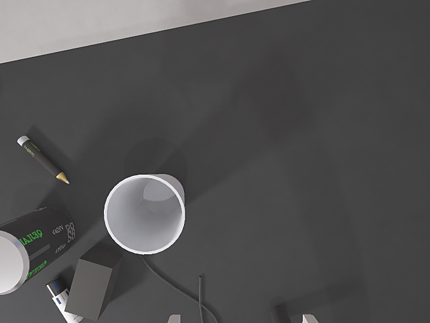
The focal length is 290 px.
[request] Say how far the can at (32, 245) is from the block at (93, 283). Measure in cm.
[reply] Straight-line distance, the can at (32, 245) to the block at (93, 283): 9.8 cm.
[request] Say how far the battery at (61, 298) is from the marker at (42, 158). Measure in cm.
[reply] Straight-line distance, the battery at (61, 298) to the marker at (42, 158): 20.0 cm.
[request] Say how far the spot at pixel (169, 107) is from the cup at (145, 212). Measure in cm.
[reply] Straight-line distance, the spot at pixel (169, 107) to the cup at (145, 212): 15.0 cm.
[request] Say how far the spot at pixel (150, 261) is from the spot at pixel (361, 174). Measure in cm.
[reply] Straight-line distance, the spot at pixel (150, 261) to the spot at pixel (361, 174): 33.0 cm.
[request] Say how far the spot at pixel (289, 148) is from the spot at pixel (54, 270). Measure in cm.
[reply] Straight-line distance, the spot at pixel (289, 148) to the spot at pixel (54, 270): 38.7 cm.
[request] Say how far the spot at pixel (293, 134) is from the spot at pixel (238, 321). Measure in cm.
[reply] Straight-line distance, the spot at pixel (293, 134) to the spot at pixel (238, 321): 28.8 cm.
